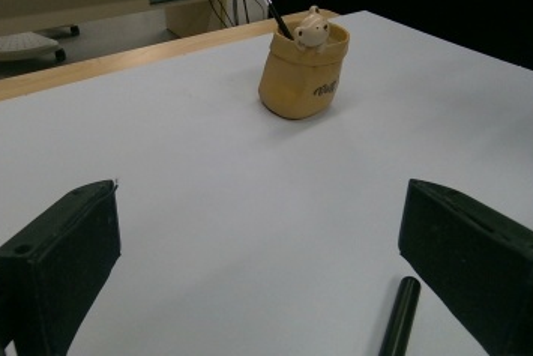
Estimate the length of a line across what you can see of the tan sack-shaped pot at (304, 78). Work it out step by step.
Actual span ≈ 7.4 cm
Opposite edges: (267, 58), (338, 79)
Apparent span = √((338 − 267)² + (79 − 58)²) = 74 px
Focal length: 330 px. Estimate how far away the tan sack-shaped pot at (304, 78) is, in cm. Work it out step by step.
Distance = focal length × actual span ÷ apparent span = 330 × 7.4 ÷ 74 = 33.0 cm
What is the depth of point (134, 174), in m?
0.27
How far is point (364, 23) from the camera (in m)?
0.57
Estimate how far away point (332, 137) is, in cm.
32.4
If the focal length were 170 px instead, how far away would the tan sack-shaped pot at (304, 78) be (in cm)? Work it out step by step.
Distance = focal length × actual span ÷ apparent span = 170 × 7.4 ÷ 74 = 17.0 cm
